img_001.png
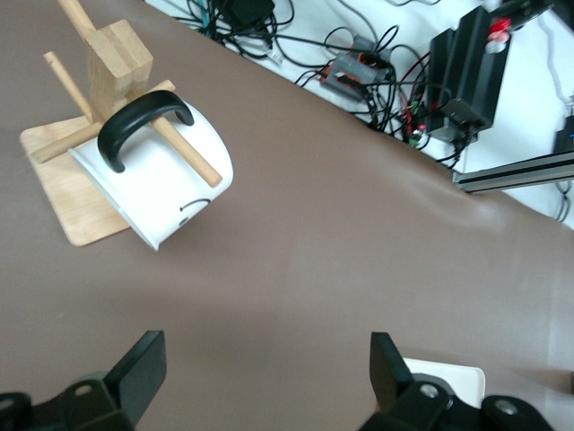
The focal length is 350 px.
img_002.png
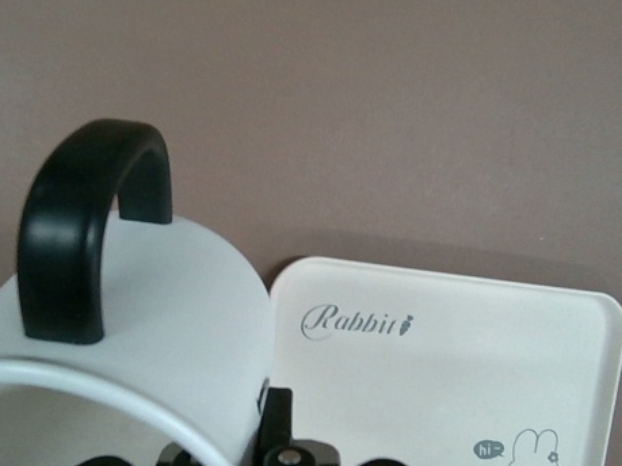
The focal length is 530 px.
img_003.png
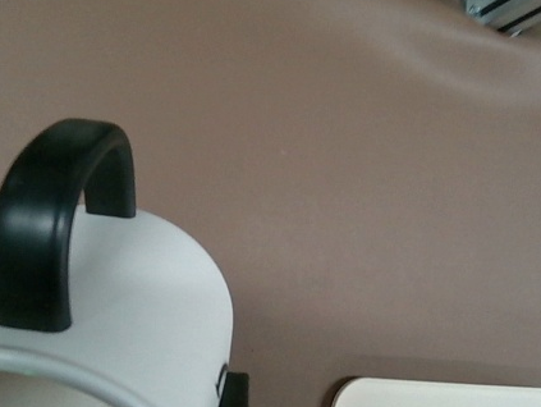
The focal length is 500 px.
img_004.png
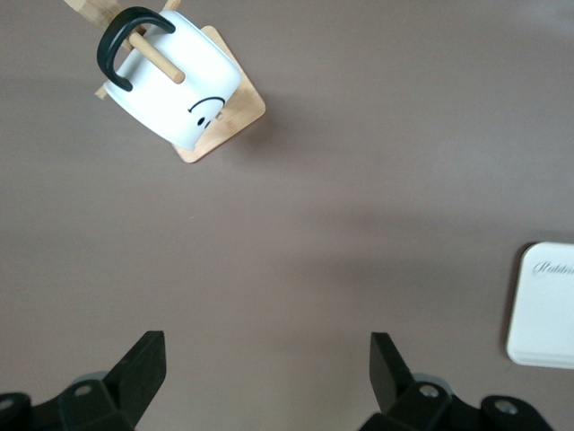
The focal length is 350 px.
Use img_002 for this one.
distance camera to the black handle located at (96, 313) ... 104 millimetres.
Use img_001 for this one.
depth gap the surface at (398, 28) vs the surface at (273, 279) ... 199 millimetres.
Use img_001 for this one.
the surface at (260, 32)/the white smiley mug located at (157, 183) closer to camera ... The white smiley mug located at (157, 183).
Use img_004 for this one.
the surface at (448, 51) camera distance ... 556 millimetres.
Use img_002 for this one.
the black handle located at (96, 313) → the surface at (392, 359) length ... 327 millimetres.
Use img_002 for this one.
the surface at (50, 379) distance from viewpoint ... 97 millimetres.
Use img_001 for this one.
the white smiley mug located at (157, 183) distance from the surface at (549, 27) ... 1402 millimetres.
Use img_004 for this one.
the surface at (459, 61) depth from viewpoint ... 558 millimetres.
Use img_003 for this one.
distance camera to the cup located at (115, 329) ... 111 millimetres.
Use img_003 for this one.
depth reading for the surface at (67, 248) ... 99 millimetres.
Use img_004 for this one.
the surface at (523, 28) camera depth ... 552 millimetres.
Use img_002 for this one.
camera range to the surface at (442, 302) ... 411 millimetres.
